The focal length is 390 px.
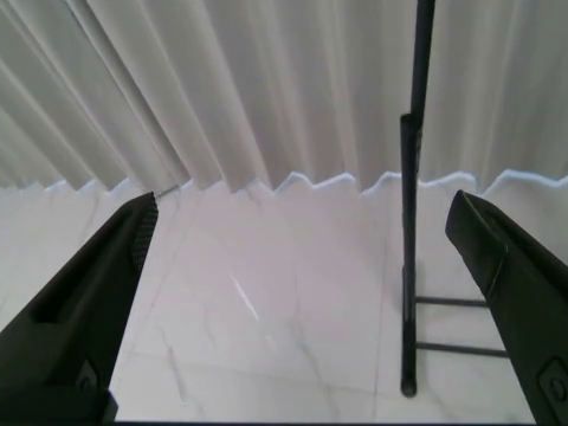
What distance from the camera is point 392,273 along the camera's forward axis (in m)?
1.247

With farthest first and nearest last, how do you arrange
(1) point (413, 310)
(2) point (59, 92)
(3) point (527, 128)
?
(2) point (59, 92), (3) point (527, 128), (1) point (413, 310)

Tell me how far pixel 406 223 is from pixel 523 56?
0.671 m

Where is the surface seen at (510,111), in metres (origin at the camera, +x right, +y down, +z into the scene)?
(0.691, -0.309, 1.180)

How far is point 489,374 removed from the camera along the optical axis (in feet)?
3.286

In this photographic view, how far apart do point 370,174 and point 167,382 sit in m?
1.010

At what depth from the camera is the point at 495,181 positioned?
1.373m

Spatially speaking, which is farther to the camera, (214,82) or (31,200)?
(31,200)

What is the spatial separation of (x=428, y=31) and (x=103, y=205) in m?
1.664

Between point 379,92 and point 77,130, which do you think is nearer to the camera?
point 379,92

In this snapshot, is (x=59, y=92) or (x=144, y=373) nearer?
(x=144, y=373)

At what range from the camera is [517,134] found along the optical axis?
1242 mm

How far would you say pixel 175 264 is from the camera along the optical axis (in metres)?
1.457

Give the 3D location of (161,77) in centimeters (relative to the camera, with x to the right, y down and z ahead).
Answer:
(-41.4, -45.8, 127.8)

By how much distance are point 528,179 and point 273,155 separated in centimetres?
90.5

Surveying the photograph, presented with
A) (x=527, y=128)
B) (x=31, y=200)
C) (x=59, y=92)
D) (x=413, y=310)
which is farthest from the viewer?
(x=31, y=200)

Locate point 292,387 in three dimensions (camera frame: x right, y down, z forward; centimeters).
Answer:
(2.5, 49.7, 108.3)

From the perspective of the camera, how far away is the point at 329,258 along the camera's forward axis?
52.62 inches

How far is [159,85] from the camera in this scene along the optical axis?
1.304m

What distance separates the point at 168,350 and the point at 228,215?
568 mm

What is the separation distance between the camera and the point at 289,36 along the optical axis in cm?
111.7

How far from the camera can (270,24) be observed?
43.43 inches

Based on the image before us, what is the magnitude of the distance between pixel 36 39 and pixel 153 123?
0.455 m
